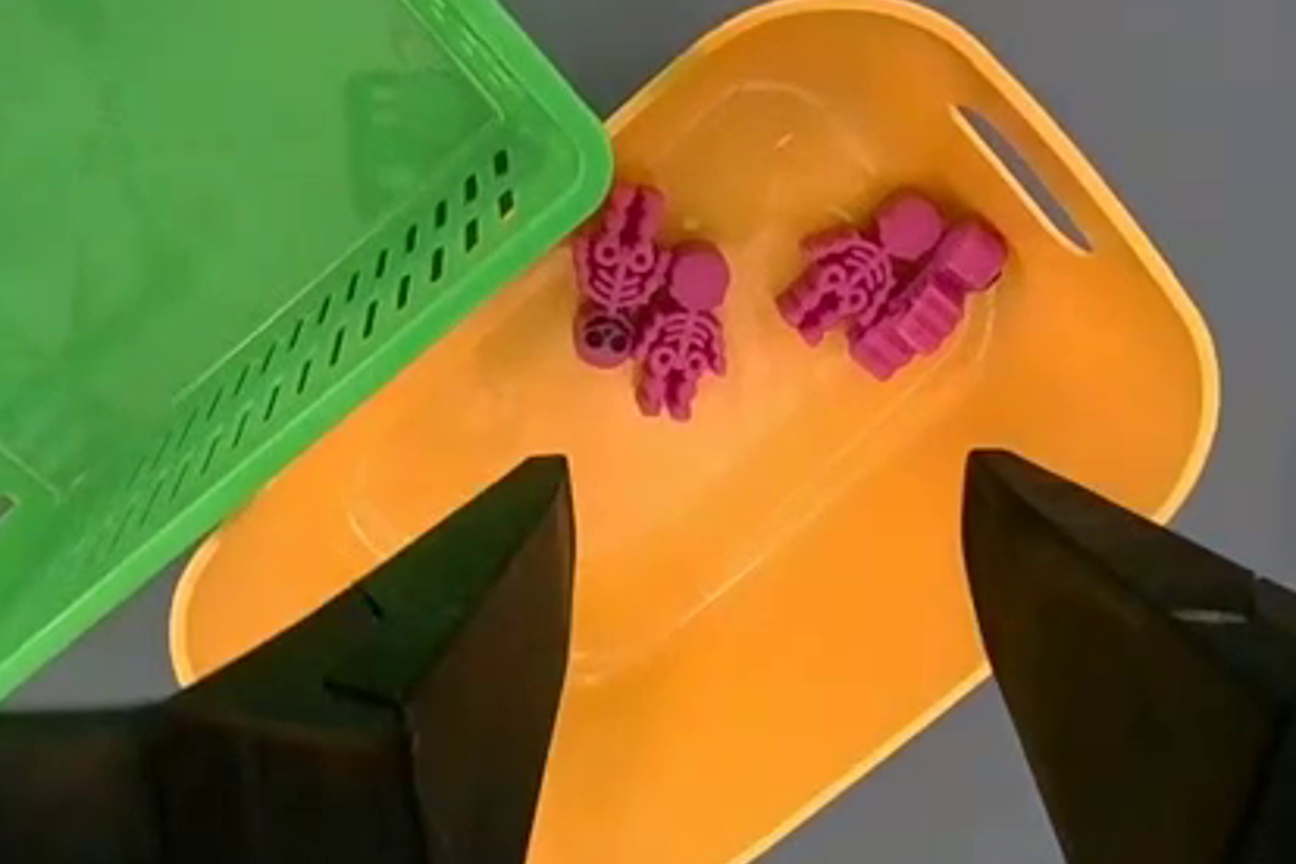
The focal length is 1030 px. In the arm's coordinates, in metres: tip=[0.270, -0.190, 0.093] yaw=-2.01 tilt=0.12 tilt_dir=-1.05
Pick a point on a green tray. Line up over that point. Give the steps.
Green tray: at (133, 139)
Spot straight below the gripper: (692, 320)
Gap right in the picture ~ -0.102 m
Gap up in the picture ~ 0.033 m
Picture right, in the arm's axes = (cos(yaw), sin(yaw)) = (cos(-2.01), sin(-2.01)) = (-0.425, -0.905)
Picture up, in the arm's axes = (-sin(yaw), cos(yaw)) = (0.905, -0.425)
Move = gap right * picture right + gap up * picture up = -0.102 * (-0.425, -0.905) + 0.033 * (0.905, -0.425) = (0.073, 0.078) m
Goal = tip + move = (0.270, -0.190) + (0.073, 0.078) = (0.343, -0.112) m
Length of the move = sqrt(0.073**2 + 0.078**2) = 0.107 m
Already lined up (within 0.02 m)? 0.107 >= 0.02, so no
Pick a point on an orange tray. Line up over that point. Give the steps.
Orange tray: at (774, 655)
Spot straight below the gripper: (692, 320)
Gap right in the picture ~ 0.015 m
Gap up in the picture ~ -0.066 m
Picture right, in the arm's axes = (cos(yaw), sin(yaw)) = (cos(-2.01), sin(-2.01)) = (-0.425, -0.905)
Picture up, in the arm's axes = (-sin(yaw), cos(yaw)) = (0.905, -0.425)
Move = gap right * picture right + gap up * picture up = 0.015 * (-0.425, -0.905) + (-0.066) * (0.905, -0.425) = (-0.066, 0.014) m
Goal = tip + move = (0.270, -0.190) + (-0.066, 0.014) = (0.204, -0.176) m
Length of the move = sqrt((-0.066)**2 + 0.014**2) = 0.067 m
Already lined up (within 0.02 m)? 0.067 >= 0.02, so no
